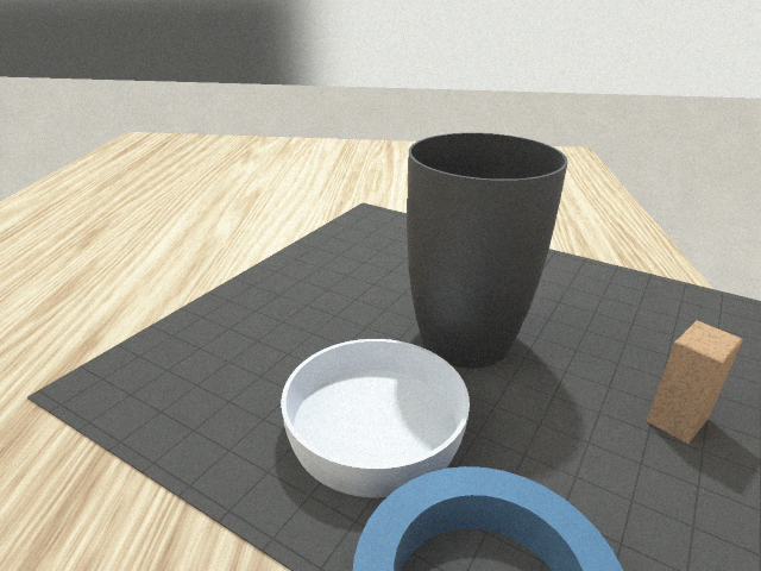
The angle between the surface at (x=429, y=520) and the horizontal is 90 deg.
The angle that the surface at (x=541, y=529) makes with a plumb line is 0 deg.
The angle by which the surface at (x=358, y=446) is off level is 0 deg.
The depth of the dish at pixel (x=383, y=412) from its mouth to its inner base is 0.8 inches.
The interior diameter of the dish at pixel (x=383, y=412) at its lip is 3.9 inches.
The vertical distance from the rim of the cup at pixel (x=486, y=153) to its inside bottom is 5.2 inches.
